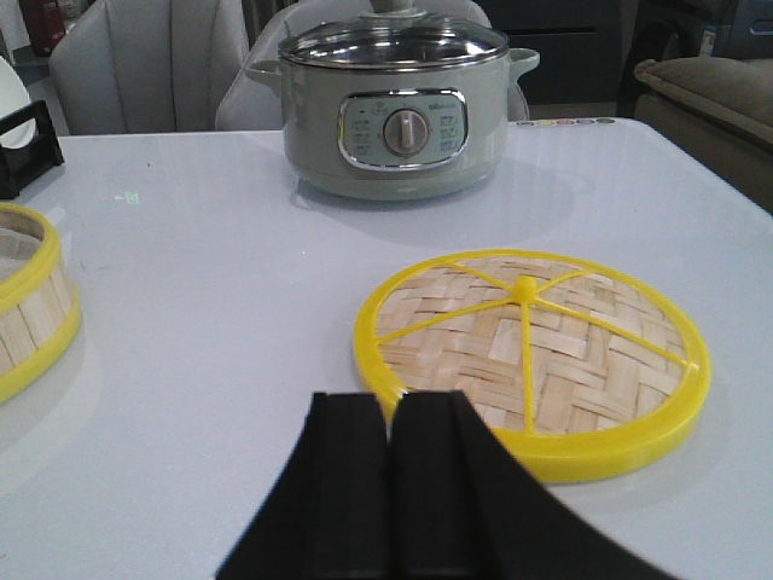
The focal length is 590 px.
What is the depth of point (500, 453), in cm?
9.1
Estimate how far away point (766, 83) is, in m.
1.237
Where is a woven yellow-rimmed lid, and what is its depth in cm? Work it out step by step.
Location: (581, 365)
Edge pixels: (377, 290), (695, 424)
Apparent size = sqrt((695 - 377)^2 + (424 - 290)^2) = 345 px
Physical size: about 21.7 cm
Distance = focal length * physical size / apparent size = 590 * 21.7 / 345 = 37.1 cm
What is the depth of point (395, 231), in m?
0.568
